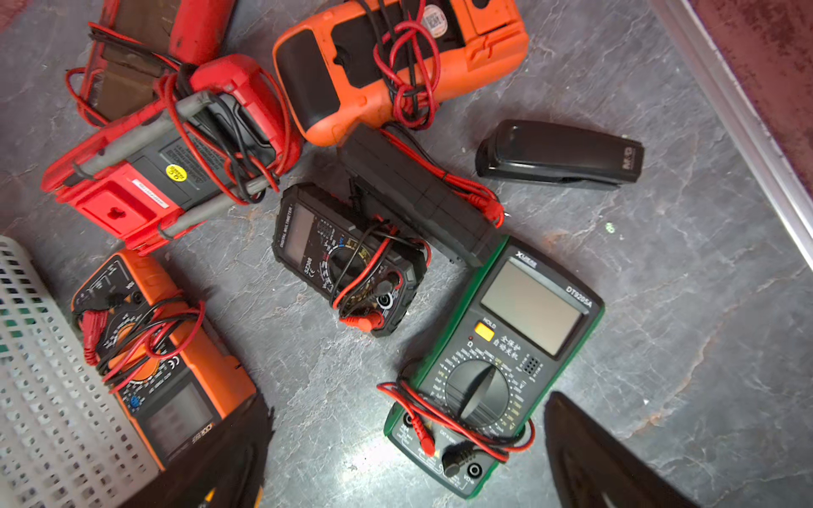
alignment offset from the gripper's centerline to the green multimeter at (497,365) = right: 6.6cm, then down: 7.2cm
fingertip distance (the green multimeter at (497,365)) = 12.9cm
